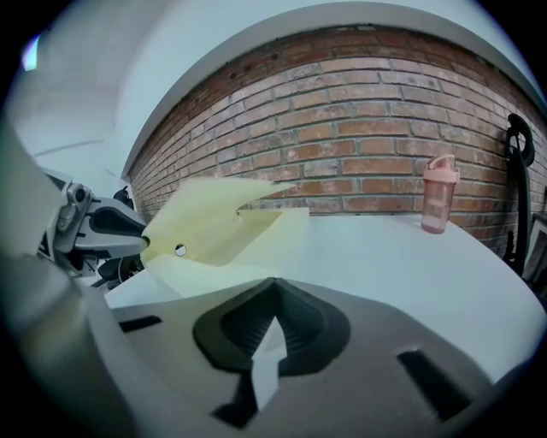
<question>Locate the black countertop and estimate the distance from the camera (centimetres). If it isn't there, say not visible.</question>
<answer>not visible</answer>
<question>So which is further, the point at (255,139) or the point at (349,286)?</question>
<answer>the point at (255,139)</answer>
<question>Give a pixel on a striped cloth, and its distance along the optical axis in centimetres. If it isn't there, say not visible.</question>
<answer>not visible</answer>
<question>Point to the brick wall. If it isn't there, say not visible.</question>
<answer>(368,128)</answer>
